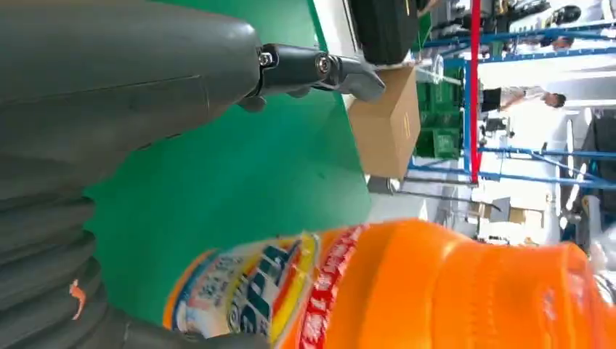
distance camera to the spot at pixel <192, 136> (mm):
402
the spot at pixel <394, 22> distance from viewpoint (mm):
731
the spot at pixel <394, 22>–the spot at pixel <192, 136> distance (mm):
573
